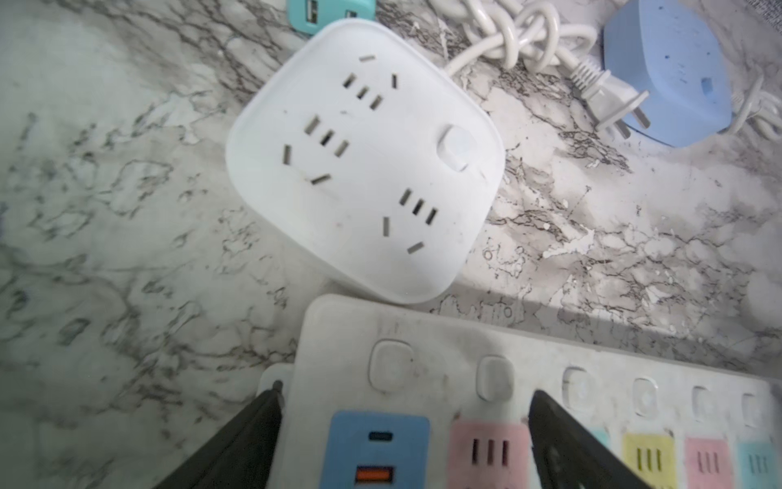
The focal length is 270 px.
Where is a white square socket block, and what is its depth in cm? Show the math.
Pixel: (364, 169)
Opposite edges: (302, 249), (449, 77)
Size in the image = √((449 − 302)² + (249 − 77)²) = 226 px
True size ≈ 9.3 cm
Distance = focal length × true size ÷ size in the image = 270 × 9.3 ÷ 226 = 11.1 cm
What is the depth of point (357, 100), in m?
0.104
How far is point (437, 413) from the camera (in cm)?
8.9
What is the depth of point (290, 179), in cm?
9.6
